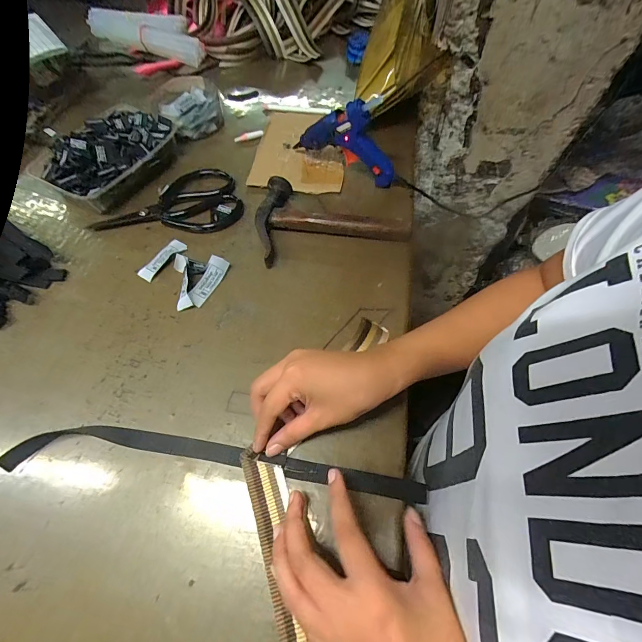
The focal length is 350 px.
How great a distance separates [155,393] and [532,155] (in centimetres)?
58.3

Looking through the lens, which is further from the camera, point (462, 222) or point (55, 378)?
point (462, 222)

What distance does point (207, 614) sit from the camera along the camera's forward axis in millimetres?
255

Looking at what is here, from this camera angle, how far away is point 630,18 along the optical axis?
357 mm

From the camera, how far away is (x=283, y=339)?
1.190 feet

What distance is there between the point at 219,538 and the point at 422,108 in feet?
2.06

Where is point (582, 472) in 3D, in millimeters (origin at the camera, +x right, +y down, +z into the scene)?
(123, 71, 164)

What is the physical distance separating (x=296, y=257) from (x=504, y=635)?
14.14 inches

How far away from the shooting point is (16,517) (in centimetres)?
28.4

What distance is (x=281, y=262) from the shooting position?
0.41 metres

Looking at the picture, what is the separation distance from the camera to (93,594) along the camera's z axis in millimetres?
263

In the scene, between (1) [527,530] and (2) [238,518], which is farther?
(2) [238,518]

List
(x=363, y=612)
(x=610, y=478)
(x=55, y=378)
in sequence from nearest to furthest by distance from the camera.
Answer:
(x=610, y=478), (x=363, y=612), (x=55, y=378)

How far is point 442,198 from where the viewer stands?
0.59 m

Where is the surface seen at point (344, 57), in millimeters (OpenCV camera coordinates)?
(43, -475, 627)

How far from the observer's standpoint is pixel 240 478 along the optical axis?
29.7cm

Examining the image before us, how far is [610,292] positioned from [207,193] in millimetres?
438

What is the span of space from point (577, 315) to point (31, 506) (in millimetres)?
423

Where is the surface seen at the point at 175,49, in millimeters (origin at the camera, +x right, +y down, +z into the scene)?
(-263, -492, 629)

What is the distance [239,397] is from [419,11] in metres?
0.74

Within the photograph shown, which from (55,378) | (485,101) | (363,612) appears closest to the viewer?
(363,612)

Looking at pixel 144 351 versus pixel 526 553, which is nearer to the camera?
pixel 526 553

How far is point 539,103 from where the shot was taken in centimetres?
44.1
